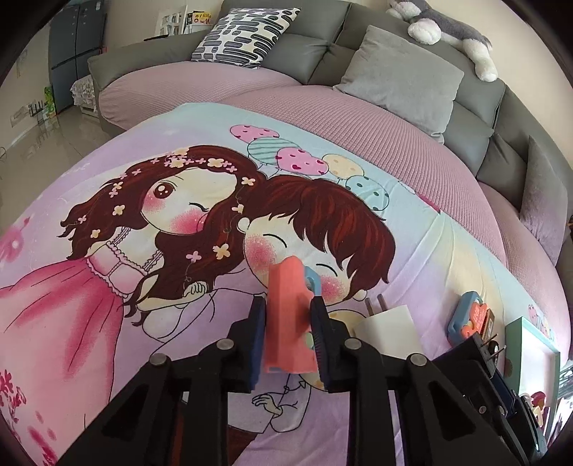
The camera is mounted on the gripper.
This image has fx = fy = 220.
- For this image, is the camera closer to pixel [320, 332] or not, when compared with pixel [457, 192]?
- yes
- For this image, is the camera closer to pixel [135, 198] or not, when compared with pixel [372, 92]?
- yes
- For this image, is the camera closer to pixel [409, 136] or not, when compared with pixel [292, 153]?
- no
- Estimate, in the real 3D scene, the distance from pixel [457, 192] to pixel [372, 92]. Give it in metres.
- Looks like 0.424 m.
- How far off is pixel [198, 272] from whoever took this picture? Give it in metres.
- The camera is 0.150 m from pixel [198, 272].
